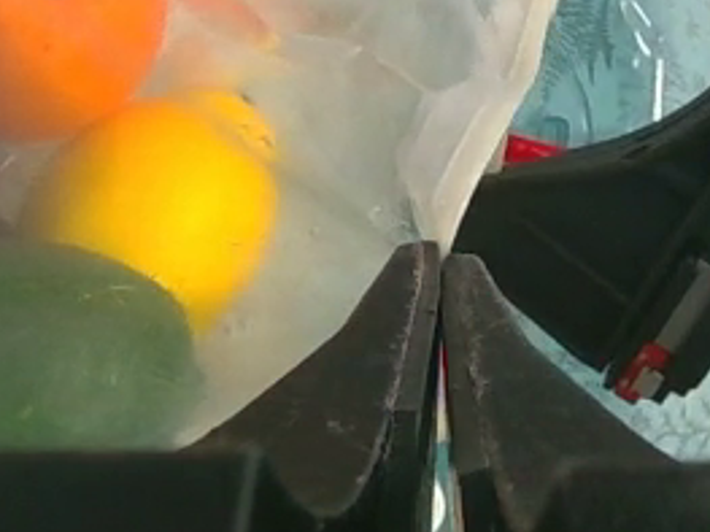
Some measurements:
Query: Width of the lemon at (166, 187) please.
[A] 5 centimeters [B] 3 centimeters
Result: A
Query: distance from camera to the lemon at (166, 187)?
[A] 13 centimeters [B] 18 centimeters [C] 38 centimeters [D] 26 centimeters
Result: D
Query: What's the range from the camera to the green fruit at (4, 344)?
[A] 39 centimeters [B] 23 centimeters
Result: B
